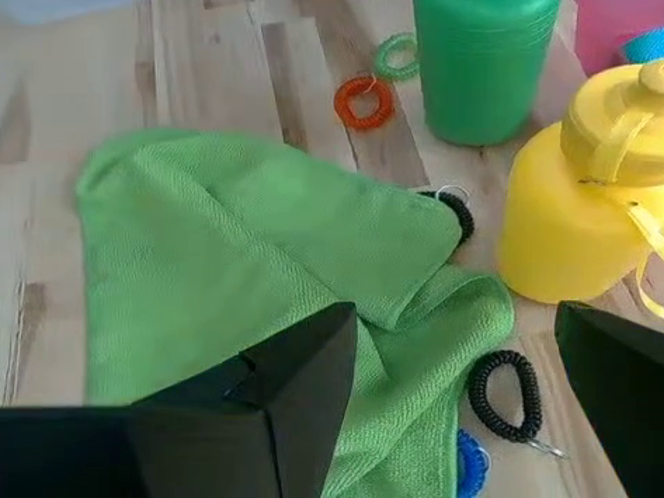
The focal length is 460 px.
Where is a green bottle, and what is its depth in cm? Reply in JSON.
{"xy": [486, 56], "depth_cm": 25.3}
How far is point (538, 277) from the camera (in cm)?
24.2
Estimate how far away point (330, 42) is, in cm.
40.7
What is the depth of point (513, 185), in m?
0.21
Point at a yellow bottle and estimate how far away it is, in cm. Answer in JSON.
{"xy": [609, 183], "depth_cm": 16.5}
